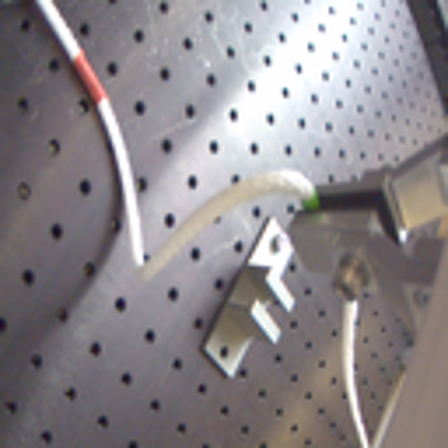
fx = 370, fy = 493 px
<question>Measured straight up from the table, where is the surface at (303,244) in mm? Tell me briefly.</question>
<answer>It's 115 millimeters up.</answer>
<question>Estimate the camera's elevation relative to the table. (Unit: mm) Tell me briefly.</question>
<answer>The camera is at 208 millimeters.</answer>
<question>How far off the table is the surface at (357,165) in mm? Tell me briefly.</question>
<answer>It's 0 millimeters up.</answer>
